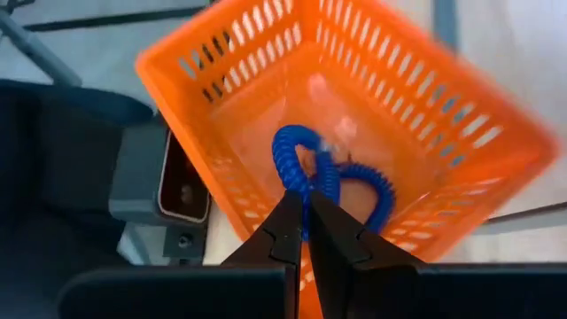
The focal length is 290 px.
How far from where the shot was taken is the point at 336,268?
0.230ft

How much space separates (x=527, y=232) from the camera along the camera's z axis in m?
0.144

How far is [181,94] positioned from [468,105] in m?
0.145

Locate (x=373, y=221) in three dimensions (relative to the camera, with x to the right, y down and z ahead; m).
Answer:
(0.048, 0.034, 0.152)

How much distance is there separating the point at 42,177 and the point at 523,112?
0.507 meters

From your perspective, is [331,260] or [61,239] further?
[61,239]

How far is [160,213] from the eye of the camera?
4.91 inches

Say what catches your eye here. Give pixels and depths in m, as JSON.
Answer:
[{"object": "orange slotted plastic basket", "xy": [443, 125], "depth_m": 0.145}]

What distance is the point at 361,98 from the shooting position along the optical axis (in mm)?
181

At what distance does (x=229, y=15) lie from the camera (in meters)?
0.157

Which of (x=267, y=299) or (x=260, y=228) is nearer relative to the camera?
(x=267, y=299)

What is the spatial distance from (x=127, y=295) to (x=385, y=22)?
0.487 feet

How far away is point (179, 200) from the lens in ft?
0.449

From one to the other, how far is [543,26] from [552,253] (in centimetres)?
14.0

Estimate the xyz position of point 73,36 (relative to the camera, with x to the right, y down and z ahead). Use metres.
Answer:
(-1.044, -0.604, 1.435)

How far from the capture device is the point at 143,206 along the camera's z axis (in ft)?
0.398

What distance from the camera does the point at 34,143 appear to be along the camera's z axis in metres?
0.389

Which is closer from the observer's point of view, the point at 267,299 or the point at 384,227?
the point at 267,299
